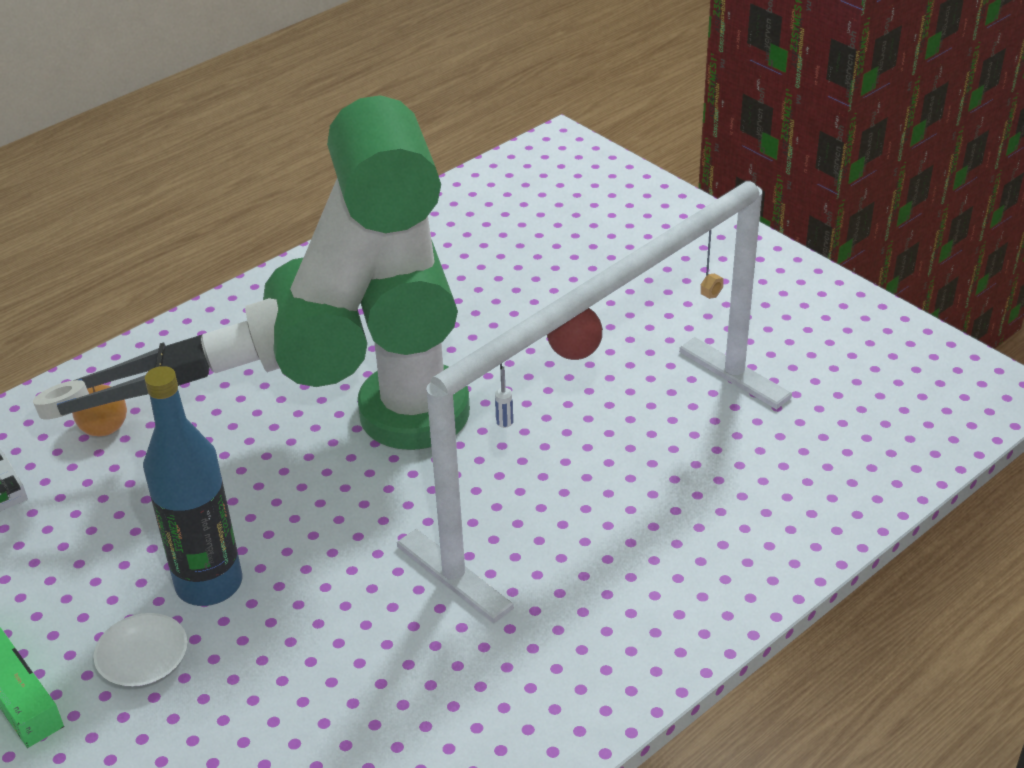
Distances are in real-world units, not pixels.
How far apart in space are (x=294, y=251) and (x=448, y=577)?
2.242 feet

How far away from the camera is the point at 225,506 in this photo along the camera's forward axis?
5.279ft

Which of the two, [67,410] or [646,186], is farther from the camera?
[646,186]

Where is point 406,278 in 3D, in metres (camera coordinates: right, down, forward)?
(-0.118, -0.118, 1.693)

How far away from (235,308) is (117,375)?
315mm

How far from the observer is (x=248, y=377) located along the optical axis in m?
1.95

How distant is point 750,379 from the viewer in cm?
190.5

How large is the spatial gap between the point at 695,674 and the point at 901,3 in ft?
4.29

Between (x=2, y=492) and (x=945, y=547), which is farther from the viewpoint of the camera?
(x=945, y=547)

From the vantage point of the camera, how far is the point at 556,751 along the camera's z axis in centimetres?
150.5

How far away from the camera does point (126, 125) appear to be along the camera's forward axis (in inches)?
165.56

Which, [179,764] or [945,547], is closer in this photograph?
[179,764]

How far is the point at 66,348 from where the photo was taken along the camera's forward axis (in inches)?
136.51

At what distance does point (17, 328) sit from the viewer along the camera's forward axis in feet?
11.58

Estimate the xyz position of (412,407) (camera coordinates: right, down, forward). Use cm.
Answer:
(-12.0, 2.8, 182.9)

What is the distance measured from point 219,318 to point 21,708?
0.68 m

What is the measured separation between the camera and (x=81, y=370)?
1.97m

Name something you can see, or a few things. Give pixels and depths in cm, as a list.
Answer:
- screwdriver (503,403): 157.9 cm
- nut (711,286): 175.6 cm
